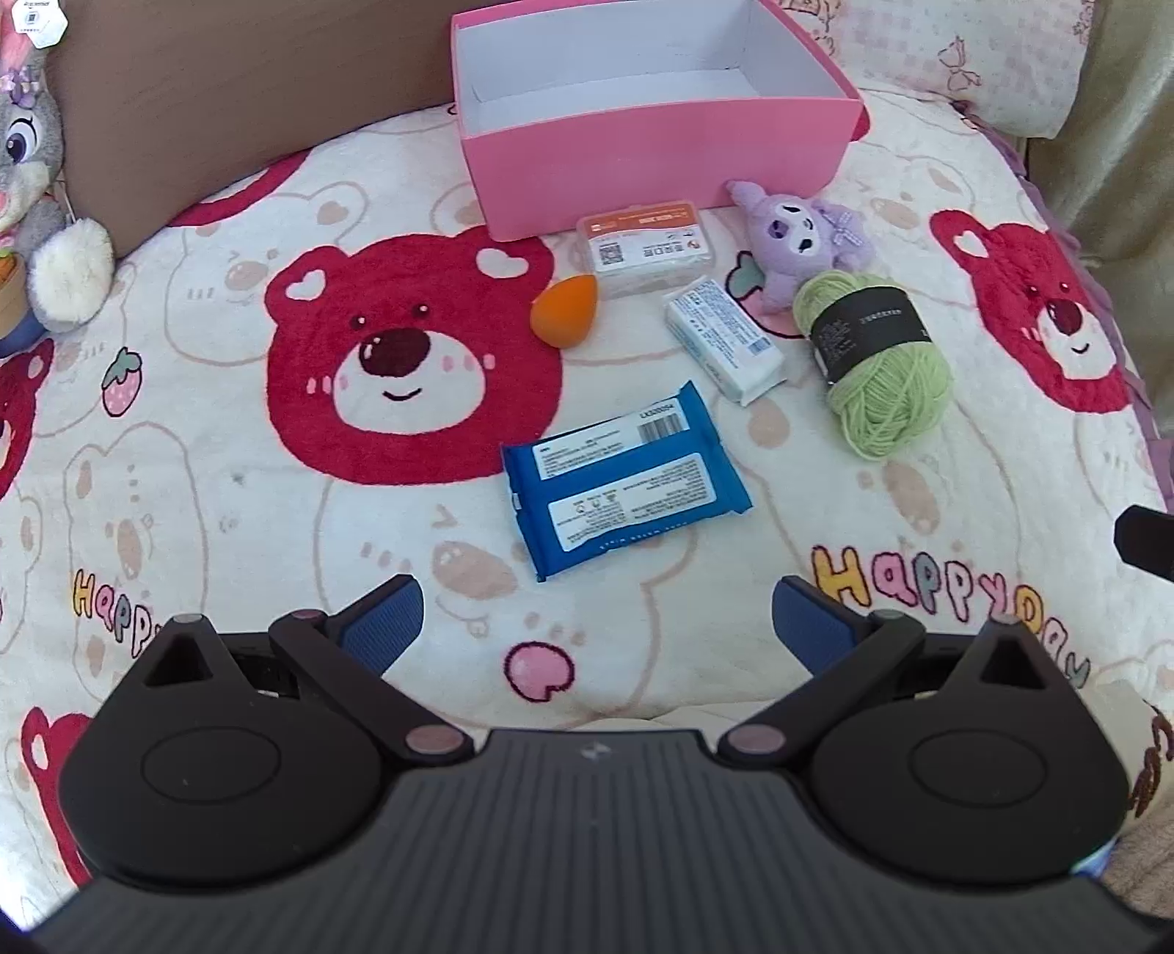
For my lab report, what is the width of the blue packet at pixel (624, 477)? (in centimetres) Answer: approx. 7.2 centimetres
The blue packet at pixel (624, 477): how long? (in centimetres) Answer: approx. 12.5 centimetres
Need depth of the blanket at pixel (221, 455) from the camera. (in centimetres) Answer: approx. 34.1 centimetres
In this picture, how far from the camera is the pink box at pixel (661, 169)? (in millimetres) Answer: approx. 343 millimetres
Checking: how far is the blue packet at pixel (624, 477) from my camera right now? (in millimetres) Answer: approx. 305 millimetres
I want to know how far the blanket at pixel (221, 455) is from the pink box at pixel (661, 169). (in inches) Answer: approx. 15.0 inches
